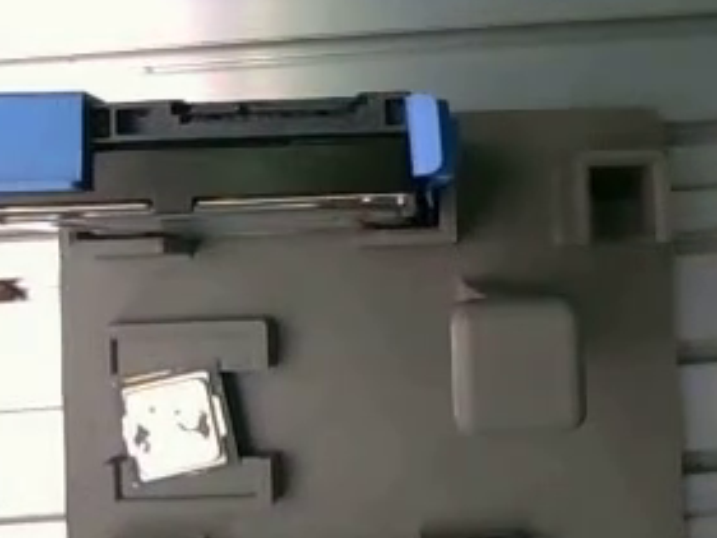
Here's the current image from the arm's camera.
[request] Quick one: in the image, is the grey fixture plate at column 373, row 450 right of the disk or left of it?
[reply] right
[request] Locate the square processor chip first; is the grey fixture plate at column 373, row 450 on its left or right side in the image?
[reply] right
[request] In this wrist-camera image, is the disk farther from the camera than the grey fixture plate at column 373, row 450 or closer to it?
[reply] closer
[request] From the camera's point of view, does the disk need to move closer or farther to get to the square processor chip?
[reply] farther
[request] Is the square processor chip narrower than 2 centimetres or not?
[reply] nope
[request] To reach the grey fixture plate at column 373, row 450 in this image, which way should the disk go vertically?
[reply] down
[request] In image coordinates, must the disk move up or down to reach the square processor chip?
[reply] down
